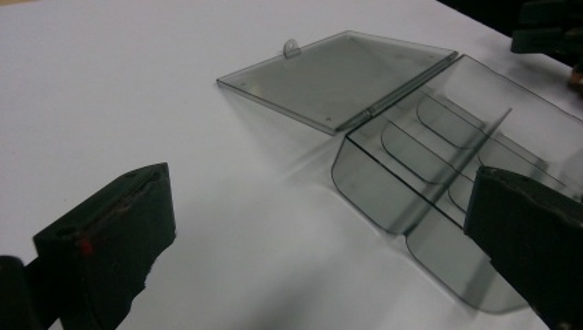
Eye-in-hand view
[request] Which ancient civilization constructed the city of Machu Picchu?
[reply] The Inca civilization
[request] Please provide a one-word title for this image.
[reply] Organizer
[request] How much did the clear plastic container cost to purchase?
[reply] The photo cannot reveal that.
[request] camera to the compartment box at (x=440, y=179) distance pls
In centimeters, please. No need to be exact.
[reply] 22 cm.
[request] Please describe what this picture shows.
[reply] The picture shows a transparent plastic box with dividers and an open lid resting on a pale surface, with dark gripper fingers visible at the edges of the view.
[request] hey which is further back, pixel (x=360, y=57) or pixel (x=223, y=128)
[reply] Pixel (x=360, y=57).
